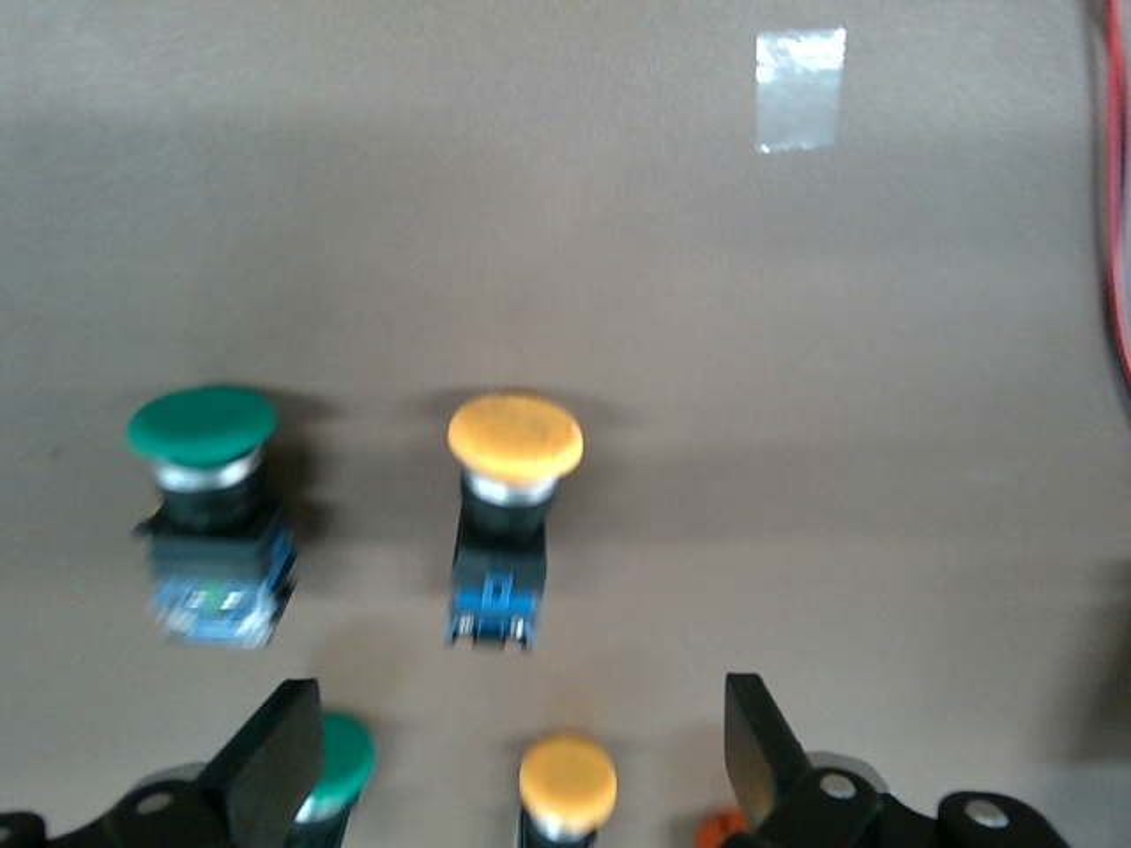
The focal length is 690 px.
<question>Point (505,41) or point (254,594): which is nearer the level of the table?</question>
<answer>Point (505,41).</answer>
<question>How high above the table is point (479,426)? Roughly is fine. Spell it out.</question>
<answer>One inch.</answer>
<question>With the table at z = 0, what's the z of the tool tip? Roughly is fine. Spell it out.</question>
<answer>Three inches.</answer>
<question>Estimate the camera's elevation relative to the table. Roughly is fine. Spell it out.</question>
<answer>Eight inches.</answer>
